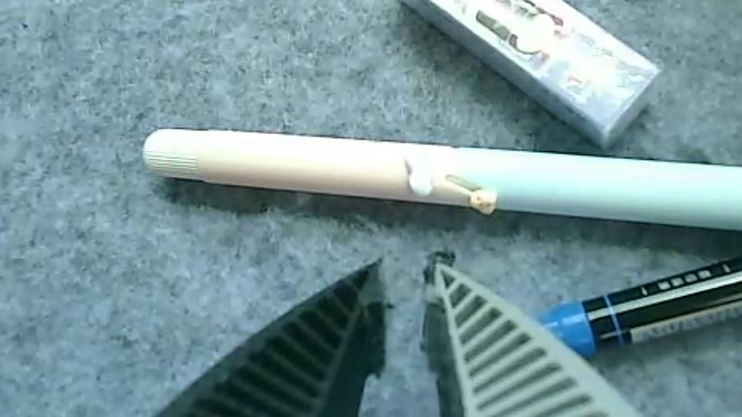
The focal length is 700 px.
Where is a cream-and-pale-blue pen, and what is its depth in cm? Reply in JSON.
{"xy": [486, 179], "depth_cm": 14.7}
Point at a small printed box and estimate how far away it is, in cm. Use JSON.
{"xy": [540, 42], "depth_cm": 14.7}
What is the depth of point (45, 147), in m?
0.19
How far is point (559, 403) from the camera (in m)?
0.09
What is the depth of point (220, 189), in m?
0.17
